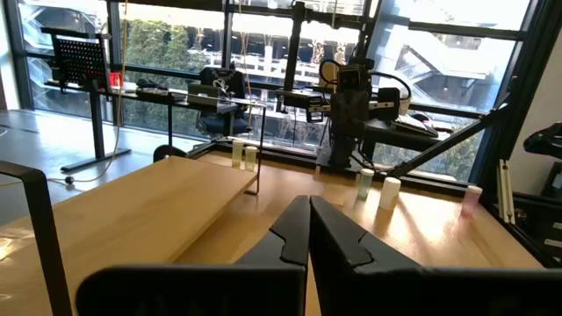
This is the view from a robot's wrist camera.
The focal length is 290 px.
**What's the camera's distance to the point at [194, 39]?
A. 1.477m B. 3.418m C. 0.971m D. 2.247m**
B

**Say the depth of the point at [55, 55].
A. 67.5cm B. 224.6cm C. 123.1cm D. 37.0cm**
B

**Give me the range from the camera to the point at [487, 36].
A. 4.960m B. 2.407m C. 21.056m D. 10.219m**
B

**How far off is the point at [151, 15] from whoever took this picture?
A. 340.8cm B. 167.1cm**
A

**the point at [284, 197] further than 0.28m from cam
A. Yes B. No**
A

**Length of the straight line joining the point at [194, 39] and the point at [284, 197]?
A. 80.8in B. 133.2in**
B

